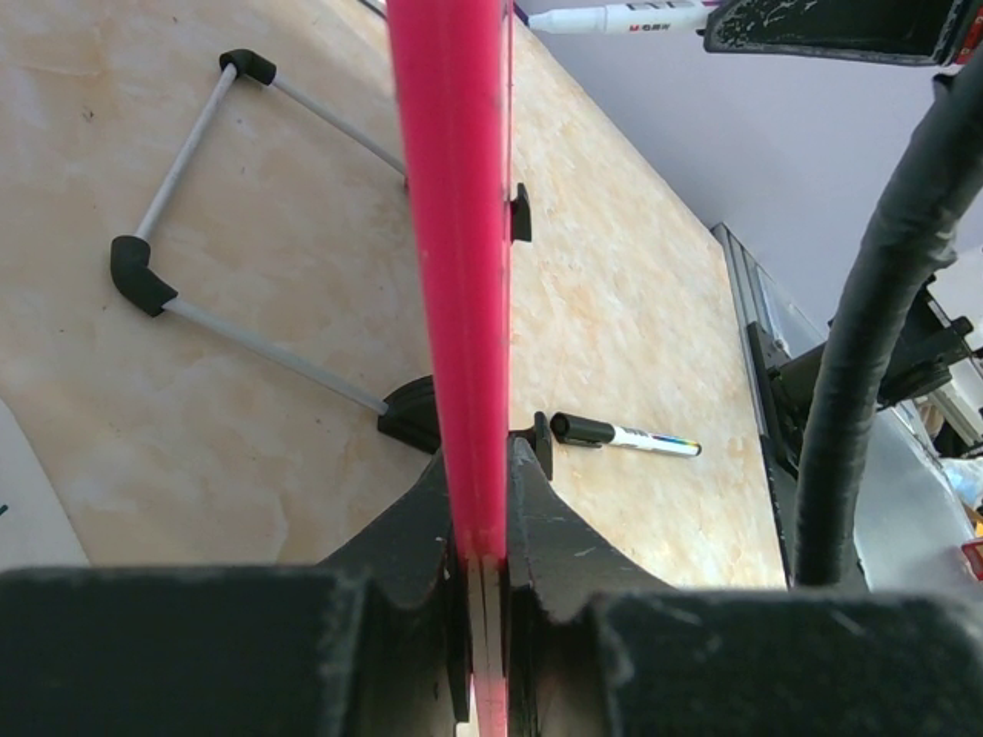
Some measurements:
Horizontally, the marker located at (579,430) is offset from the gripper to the right.
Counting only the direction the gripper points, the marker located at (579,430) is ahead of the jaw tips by 10.6 cm.
